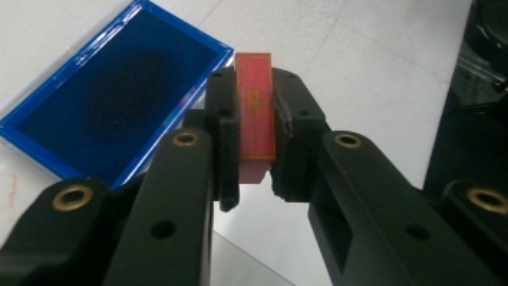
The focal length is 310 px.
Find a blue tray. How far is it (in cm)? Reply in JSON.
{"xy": [89, 124], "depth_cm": 18.5}
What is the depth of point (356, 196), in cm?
6.2
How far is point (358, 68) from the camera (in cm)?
25.2
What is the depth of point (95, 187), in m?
0.066
